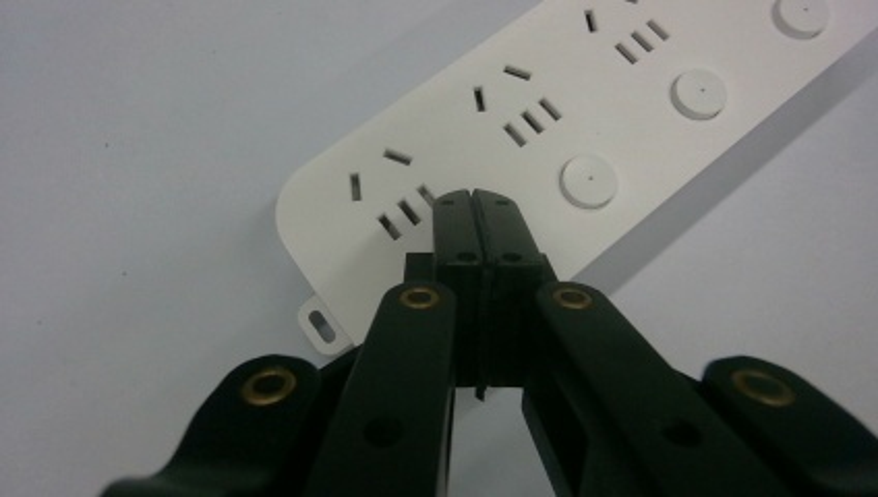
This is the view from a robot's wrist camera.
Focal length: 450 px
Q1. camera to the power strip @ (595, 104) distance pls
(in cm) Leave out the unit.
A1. 12.5

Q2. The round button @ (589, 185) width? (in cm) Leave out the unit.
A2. 1.4

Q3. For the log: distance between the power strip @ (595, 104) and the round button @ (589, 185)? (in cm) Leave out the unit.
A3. 2.5

